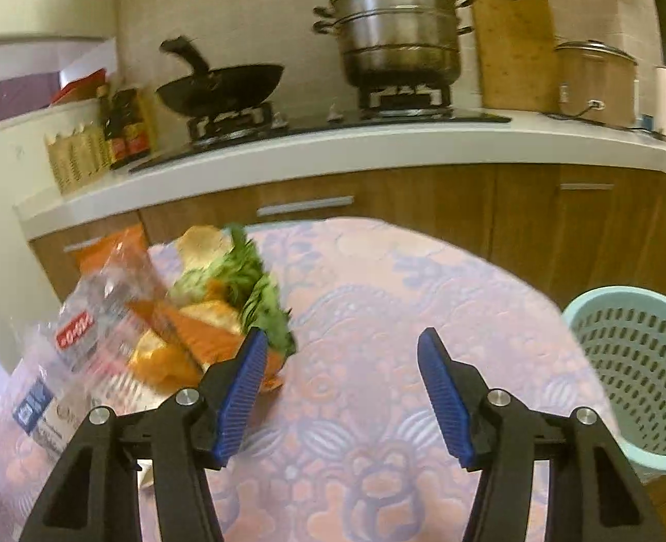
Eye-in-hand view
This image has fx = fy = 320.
**Question:** Which one is closer to the lens, the pink cloth at (357, 465) or the bench at (398, 295), in this image? Reply in plain English.
**Answer:** That's the pink cloth.

**Question:** What distance separates the spot at pixel (419, 236) from the camera? Reply in plain English.
**Answer:** 0.355 m or so.

**Question:** Measured from the camera, is the spot at pixel (536, 296) farther than the spot at pixel (134, 107)? True or false?
**Answer:** False.

**Question:** Please identify which of the spot at pixel (511, 96) and the spot at pixel (162, 416) is nearest the camera. Reply in plain English.
**Answer:** The nearer one is the spot at pixel (162, 416).

